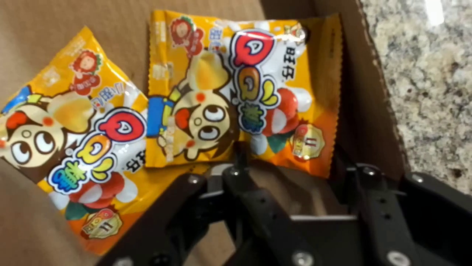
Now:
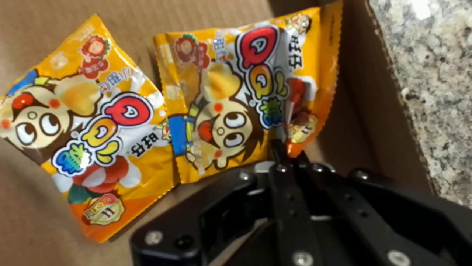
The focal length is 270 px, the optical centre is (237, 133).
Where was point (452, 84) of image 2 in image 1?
[432, 121]
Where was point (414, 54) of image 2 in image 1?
[396, 87]
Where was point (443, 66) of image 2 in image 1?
[425, 101]
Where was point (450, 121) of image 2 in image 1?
[427, 158]
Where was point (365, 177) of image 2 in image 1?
on the gripper
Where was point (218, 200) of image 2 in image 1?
on the gripper
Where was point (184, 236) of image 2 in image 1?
on the gripper
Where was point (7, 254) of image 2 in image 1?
out of view
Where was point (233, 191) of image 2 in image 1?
on the gripper
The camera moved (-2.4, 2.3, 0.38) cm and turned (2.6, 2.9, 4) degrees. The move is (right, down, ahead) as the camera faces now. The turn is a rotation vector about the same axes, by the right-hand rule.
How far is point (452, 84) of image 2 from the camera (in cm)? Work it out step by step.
Match in image 1: (432, 121)
Lens distortion: small
Without the rotation = (432, 121) rotated by (-2.6, -2.9, -4) degrees = (411, 121)
Parallax in x = 411 - 452 = -41 px
Pixels from centre = 411 - 237 = 174 px
Depth = (focal length · move right - pixels from centre · move ahead) / parallax = (270 · (-2.4) - 174 · 0.38) / (-41) = (-648 - 66.12) / (-41) = -714.12 / (-41) = 17.4 cm
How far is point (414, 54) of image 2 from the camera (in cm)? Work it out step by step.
Match in image 1: (396, 87)
Lens distortion: small
Without the rotation = (396, 87) rotated by (-2.6, -2.9, -4) degrees = (374, 90)
Parallax in x = 374 - 414 = -40 px
Pixels from centre = 374 - 237 = 137 px
Depth = (focal length · move right - pixels from centre · move ahead) / parallax = (270 · (-2.4) - 137 · 0.38) / (-40) = (-648 - 52.06) / (-40) = -700.06 / (-40) = 17.5 cm
